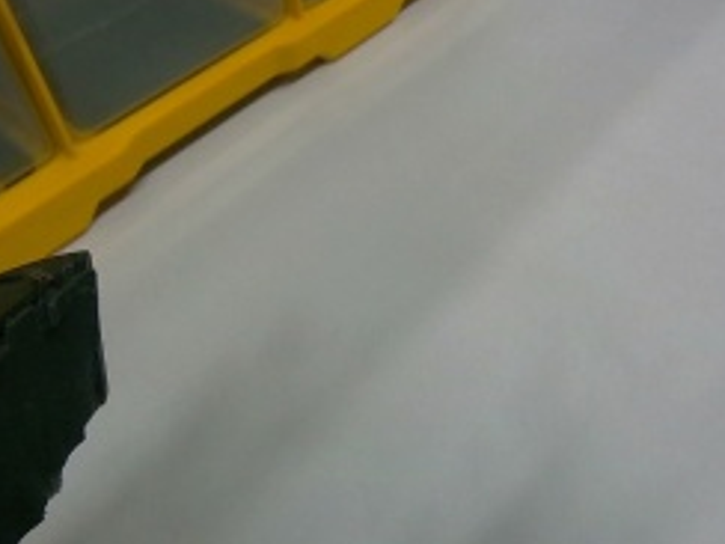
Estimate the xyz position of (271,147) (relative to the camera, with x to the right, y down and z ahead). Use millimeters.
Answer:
(-38, -53, 271)

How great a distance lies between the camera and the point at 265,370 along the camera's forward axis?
0.666 ft

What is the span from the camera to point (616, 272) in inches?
8.90

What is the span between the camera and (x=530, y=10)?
0.337 metres

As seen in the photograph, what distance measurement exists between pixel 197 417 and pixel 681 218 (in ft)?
0.612

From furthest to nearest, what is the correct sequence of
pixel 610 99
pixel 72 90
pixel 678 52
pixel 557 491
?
pixel 678 52 > pixel 610 99 > pixel 72 90 > pixel 557 491

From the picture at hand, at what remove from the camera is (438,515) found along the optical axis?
0.175 metres

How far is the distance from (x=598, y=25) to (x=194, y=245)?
0.768ft

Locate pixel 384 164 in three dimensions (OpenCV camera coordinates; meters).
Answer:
(0.009, -0.044, 0.263)

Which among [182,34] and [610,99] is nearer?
[182,34]

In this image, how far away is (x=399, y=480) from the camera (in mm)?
181

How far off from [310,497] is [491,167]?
149mm

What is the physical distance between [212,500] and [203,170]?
136 mm

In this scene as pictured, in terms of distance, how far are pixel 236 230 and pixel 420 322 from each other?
0.079 m

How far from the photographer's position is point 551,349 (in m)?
0.206

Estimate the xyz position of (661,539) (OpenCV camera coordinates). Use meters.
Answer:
(0.078, 0.070, 0.170)

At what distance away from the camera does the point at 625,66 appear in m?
0.303

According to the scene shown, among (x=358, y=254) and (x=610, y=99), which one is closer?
(x=358, y=254)

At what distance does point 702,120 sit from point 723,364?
12.5 centimetres

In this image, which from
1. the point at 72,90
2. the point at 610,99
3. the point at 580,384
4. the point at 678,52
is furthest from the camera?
the point at 678,52

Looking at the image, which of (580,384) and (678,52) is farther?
(678,52)

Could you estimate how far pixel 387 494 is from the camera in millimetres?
178

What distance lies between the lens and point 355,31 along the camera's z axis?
12.21 inches
